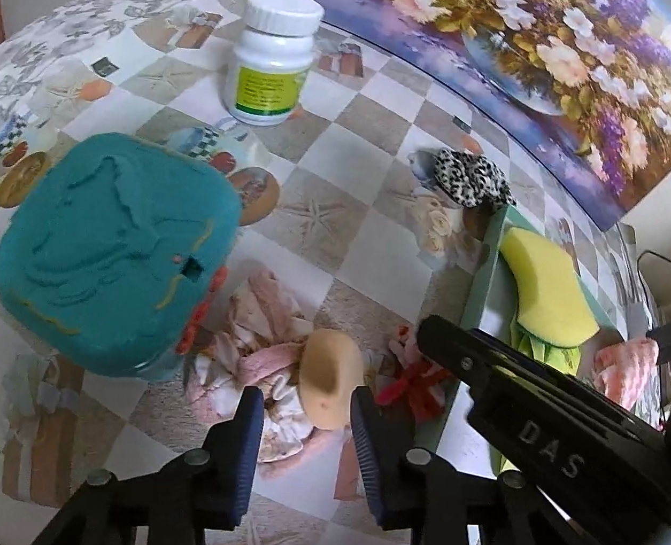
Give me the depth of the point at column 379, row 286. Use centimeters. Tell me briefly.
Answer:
Looks like 21.2 cm.
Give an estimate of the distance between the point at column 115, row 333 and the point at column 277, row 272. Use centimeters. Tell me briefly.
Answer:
I'd say 12.1 cm.
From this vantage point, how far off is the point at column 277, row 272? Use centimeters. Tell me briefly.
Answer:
Its depth is about 19.2 cm.
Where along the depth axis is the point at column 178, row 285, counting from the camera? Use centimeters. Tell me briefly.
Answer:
About 8.7 cm.
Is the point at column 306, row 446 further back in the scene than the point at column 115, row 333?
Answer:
yes
